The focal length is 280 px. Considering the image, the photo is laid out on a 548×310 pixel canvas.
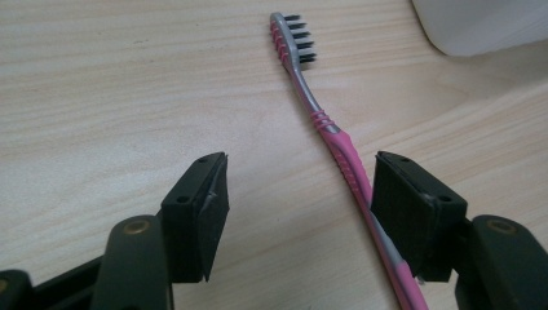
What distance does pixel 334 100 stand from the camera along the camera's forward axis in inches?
5.98

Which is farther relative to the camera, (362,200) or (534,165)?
(534,165)

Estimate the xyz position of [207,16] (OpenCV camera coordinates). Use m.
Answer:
(-0.034, -0.071, 0.142)

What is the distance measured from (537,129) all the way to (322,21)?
16.1 cm

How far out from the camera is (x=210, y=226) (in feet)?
0.255

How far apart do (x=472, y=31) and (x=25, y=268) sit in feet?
0.772

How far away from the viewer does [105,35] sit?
0.422 ft

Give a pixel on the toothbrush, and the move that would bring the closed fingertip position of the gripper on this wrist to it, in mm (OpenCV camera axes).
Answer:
(323, 122), offset (15, -24, 25)

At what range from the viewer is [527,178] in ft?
0.577

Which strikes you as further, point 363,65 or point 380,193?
point 363,65

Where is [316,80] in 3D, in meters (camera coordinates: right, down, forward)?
(0.023, -0.040, 0.151)

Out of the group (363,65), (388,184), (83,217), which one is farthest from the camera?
(363,65)

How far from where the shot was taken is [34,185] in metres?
0.112

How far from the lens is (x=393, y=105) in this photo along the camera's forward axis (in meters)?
0.161

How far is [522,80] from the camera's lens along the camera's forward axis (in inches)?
7.45

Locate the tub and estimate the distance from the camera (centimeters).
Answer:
(477, 22), 14.5 centimeters

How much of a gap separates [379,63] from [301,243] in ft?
0.363

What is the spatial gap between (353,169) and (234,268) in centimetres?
7.2

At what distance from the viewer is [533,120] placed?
0.608ft
